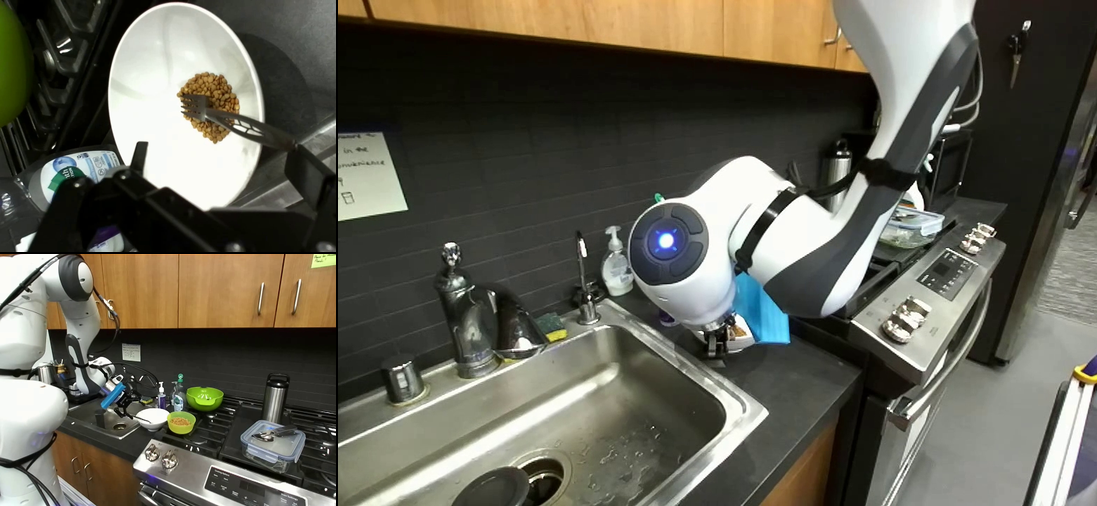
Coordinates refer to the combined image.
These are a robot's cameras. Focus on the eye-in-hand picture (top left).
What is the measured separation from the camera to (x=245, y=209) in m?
0.097

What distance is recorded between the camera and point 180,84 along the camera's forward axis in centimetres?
27.2

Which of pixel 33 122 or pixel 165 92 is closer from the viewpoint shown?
pixel 165 92

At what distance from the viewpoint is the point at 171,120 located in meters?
0.289

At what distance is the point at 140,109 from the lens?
0.287 meters

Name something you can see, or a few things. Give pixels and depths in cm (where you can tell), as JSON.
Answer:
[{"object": "dark grey fork", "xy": [246, 127]}, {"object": "white bowl", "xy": [144, 87], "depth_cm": 27.8}]

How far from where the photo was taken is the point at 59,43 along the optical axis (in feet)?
0.997

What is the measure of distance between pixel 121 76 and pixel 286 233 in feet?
0.718

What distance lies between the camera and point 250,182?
10.08 inches

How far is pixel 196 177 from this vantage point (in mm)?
263

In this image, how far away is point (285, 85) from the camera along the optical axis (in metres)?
0.218

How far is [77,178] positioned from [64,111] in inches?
10.09

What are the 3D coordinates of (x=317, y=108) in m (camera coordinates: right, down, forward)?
(0.119, -0.014, 0.202)

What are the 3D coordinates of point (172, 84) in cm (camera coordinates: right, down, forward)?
(0.5, -4.4, 27.4)

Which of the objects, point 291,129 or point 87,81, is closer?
point 291,129

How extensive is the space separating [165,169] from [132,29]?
0.146m

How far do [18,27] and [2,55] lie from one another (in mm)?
51

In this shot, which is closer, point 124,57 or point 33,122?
point 124,57
